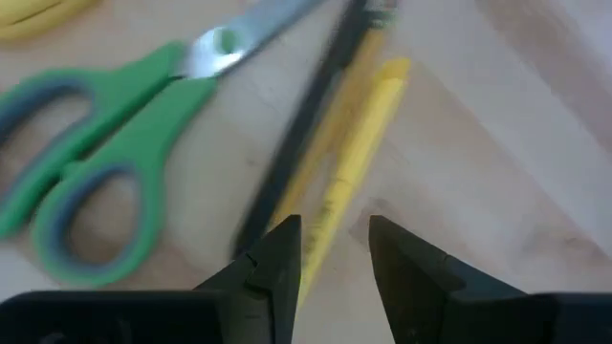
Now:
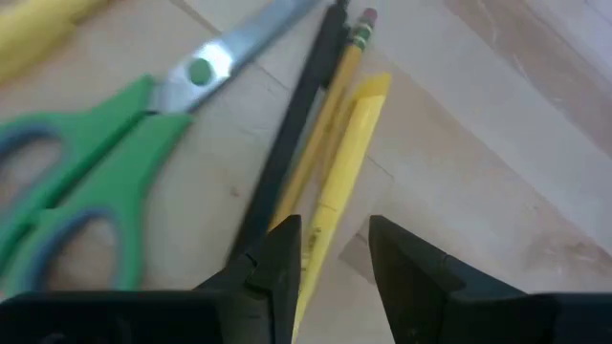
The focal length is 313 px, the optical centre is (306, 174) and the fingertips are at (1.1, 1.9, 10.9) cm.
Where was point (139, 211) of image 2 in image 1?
[160, 171]
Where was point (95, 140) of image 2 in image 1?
[122, 99]
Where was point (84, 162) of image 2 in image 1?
[111, 120]
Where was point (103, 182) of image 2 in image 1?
[128, 140]
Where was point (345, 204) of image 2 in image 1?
[358, 181]
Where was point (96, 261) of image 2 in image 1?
[117, 214]
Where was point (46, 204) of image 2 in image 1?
[72, 156]
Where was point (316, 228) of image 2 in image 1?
[327, 201]
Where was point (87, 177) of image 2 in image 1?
[113, 134]
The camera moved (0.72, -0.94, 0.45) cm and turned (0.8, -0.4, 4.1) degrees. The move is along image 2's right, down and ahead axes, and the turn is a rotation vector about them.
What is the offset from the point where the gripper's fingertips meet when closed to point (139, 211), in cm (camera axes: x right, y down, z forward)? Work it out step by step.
Same point in image 1: (160, 171)
Lens distortion: small
Without the rotation = (160, 171) rotated by (-0.8, 0.4, -4.1) degrees = (163, 186)
Parallax in y = 186 − 211 = -25 px
Pixels from centre = 186 − 174 = 12 px
Depth = (focal length × move down − pixels from centre × move ahead) / parallax = (313 × (-0.94) − 12 × 0.45) / (-25) = (-294.22 − 5.4) / (-25) = -299.62 / (-25) = 12.0 cm
Right of the camera = (x − centre x) × depth / focal length = (139 − 306) × 12.0 / 313 = -6.4 cm
Down from the camera = (y − centre y) × depth / focal length = (211 − 174) × 12.0 / 313 = 1.4 cm
Offset = (right, down, depth) − fingertips = (-6.4, 1.4, 12.0) − (1.1, 1.9, 10.9) = (-7.5, -0.5, 1.1) cm
Is that point where the fingertips would close? no
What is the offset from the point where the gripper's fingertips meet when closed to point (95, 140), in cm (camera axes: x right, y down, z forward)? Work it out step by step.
Same point in image 1: (122, 99)
Lens distortion: small
Without the rotation = (122, 99) rotated by (-0.8, 0.4, -4.1) degrees = (121, 117)
Parallax in x = 121 − 95 = 26 px
Pixels from centre = 121 − 306 = -185 px
Depth = (focal length × move right − pixels from centre × move ahead) / parallax = (313 × 0.72 − (-185) × 0.45) / 26 = (225.36 − (-83.25)) / 26 = 308.61 / 26 = 11.9 cm
Right of the camera = (x − centre x) × depth / focal length = (95 − 306) × 11.9 / 313 = -8.0 cm
Down from the camera = (y − centre y) × depth / focal length = (140 − 174) × 11.9 / 313 = -1.3 cm
Offset = (right, down, depth) − fingertips = (-8.0, -1.3, 11.9) − (1.1, 1.9, 10.9) = (-9.1, -3.2, 1.0) cm
Is that point where the fingertips would close? no
